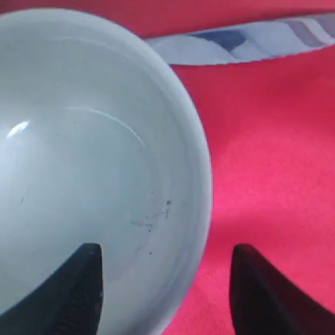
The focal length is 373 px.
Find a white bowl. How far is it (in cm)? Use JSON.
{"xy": [45, 174], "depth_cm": 17.2}
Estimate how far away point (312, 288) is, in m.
0.15
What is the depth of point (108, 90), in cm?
15.3
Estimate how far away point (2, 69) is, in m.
0.15
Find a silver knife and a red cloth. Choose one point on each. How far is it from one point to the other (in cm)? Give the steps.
Silver knife: at (257, 41), depth ~ 16.4 cm
Red cloth: at (302, 151), depth ~ 15.5 cm
Gap in the image plane ~ 5.1 cm
Depth gap = 16.4 - 15.5 = 0.9 cm
Distance = sqrt(gap in the image plane**2 + depth gap**2) = sqrt(5.1**2 + 0.9**2) = 5.2 cm
